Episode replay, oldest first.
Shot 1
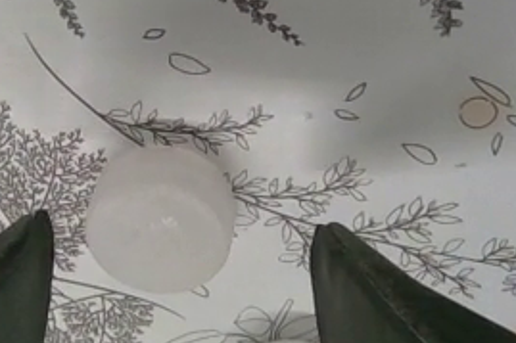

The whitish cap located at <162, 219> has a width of 3.2 centimetres.
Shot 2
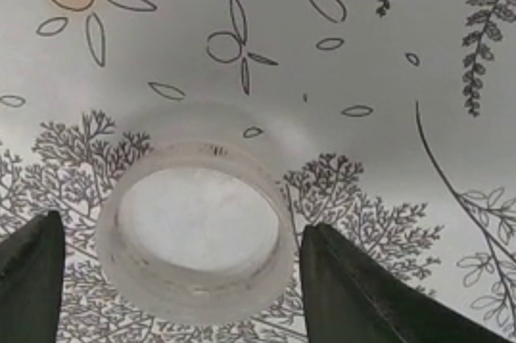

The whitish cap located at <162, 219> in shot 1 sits 15.5 centimetres from the camera.
